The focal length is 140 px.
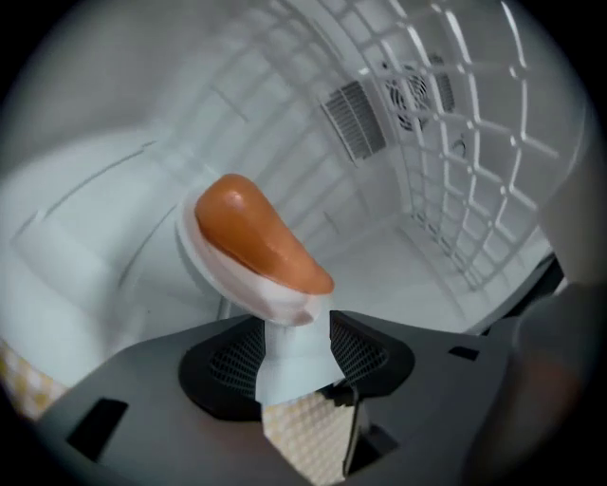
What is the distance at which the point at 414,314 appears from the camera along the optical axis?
14.1 centimetres

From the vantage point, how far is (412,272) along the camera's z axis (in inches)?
6.52

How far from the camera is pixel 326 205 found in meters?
0.182

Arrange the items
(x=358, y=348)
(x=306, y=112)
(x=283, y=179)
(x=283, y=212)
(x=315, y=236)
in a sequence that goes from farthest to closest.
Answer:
(x=315, y=236), (x=283, y=212), (x=283, y=179), (x=306, y=112), (x=358, y=348)

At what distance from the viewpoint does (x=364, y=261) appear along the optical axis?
0.707 feet

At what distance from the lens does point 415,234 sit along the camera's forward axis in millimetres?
183

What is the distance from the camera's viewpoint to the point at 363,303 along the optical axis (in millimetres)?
189

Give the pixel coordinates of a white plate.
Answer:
(248,285)

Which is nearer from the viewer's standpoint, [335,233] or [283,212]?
[283,212]

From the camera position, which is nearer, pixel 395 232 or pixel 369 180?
pixel 369 180

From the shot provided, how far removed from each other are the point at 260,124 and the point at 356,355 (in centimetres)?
19.0

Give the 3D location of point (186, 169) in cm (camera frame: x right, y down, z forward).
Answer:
(-11.3, -7.2, 11.0)

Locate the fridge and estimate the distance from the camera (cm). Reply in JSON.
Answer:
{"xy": [418, 275], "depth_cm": 15.8}

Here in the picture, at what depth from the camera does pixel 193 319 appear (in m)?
0.073

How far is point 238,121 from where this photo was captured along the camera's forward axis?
10.4cm

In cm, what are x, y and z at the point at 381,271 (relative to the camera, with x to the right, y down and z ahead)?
(11.8, 4.3, 19.4)

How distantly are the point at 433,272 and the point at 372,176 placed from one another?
0.149m

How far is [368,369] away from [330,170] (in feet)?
0.571

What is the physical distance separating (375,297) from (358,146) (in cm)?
19.5
